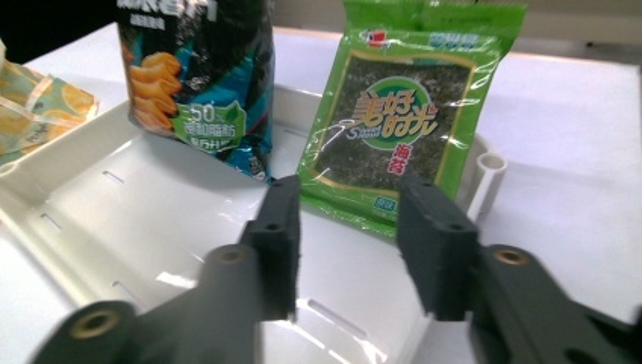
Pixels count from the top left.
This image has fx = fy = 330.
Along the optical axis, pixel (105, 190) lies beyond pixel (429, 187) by 7.0 inches.
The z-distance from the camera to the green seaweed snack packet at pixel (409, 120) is 8.3 inches.
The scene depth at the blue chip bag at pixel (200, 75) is 8.5 inches.
